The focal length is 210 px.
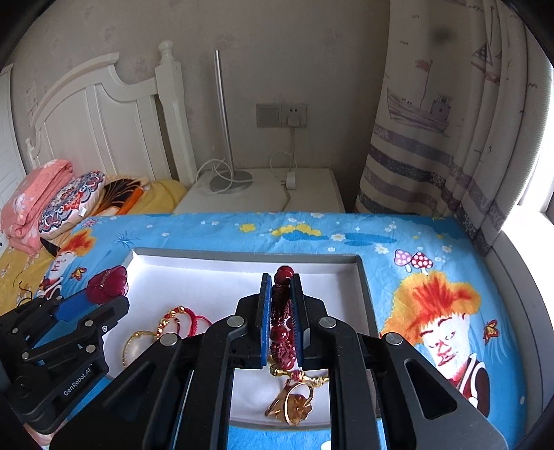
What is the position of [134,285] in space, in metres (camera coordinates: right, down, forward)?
(-0.188, 0.074, 0.227)

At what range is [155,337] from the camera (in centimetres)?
17.3

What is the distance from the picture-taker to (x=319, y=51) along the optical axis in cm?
50.2

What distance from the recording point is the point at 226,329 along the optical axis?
67 millimetres

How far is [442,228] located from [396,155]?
0.207m

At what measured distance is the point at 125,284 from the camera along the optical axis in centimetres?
14.3

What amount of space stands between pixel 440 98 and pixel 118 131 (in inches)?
43.02

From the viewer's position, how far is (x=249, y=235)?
288mm

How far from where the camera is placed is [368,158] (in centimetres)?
51.0

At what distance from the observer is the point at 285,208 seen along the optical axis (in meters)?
0.581

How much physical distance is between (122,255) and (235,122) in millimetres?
604

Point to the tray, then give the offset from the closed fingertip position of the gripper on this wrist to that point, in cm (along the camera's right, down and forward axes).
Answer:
[242, 258], offset (-4.1, -0.4, 10.5)

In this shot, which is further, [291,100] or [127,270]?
[291,100]

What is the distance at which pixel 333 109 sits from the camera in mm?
632

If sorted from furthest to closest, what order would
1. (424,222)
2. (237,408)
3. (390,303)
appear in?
1. (424,222)
2. (390,303)
3. (237,408)

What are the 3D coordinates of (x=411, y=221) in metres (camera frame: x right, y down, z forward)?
(0.220, -0.013, 0.305)

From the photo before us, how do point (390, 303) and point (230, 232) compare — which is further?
point (230, 232)

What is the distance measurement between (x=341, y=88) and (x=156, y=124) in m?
0.685
